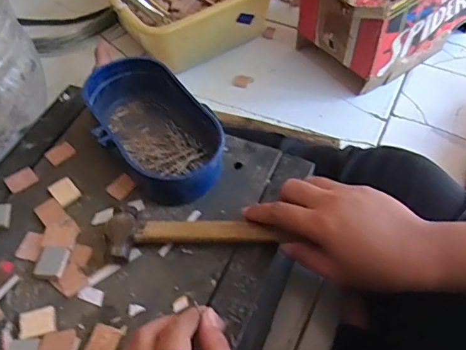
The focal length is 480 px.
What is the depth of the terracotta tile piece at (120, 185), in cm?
42.2
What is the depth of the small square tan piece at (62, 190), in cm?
42.0
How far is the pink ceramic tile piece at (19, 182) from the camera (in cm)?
42.8
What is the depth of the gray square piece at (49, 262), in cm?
37.7
